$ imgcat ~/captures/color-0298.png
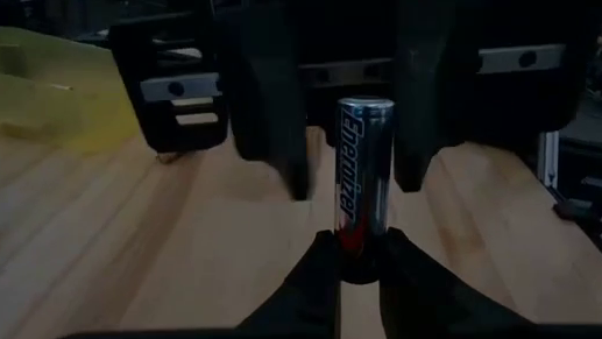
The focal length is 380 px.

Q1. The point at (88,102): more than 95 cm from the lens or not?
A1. No

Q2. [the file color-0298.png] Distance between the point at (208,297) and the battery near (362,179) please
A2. Around 20.8 cm.

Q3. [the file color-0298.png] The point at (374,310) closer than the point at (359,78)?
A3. No

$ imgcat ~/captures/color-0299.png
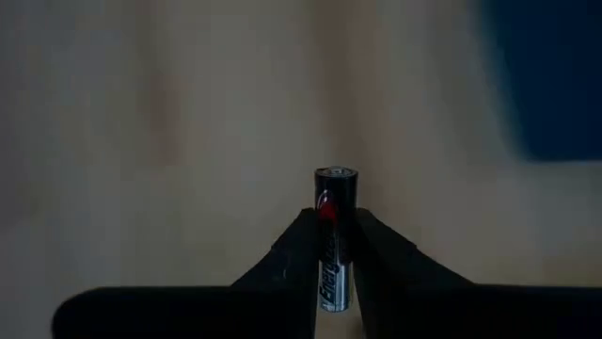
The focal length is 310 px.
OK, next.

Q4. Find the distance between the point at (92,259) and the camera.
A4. The camera is 20.3 cm from the point at (92,259).

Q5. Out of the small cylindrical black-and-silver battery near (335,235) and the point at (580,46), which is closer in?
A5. the small cylindrical black-and-silver battery near (335,235)

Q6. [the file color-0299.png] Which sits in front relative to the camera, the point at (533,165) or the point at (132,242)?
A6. Should be the point at (132,242).

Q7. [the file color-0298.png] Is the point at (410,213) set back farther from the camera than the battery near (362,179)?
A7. Yes

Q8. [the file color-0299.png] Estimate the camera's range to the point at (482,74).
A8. Around 24.8 cm.

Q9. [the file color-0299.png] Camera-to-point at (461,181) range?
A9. It's 23.4 cm away.

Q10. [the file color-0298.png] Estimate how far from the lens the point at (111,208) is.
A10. Close to 33.0 cm.

